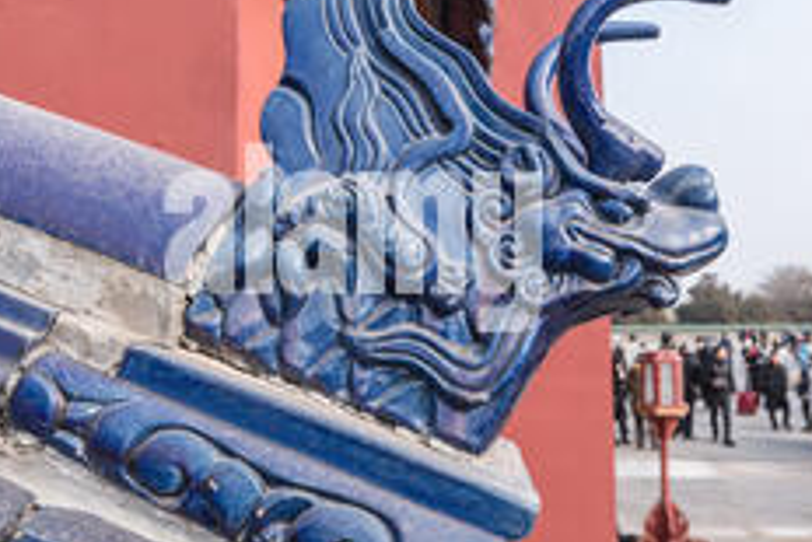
Guess how far the dragon horn @ column 579, row 82 is from the lens. [cm] Digits only.
64.2

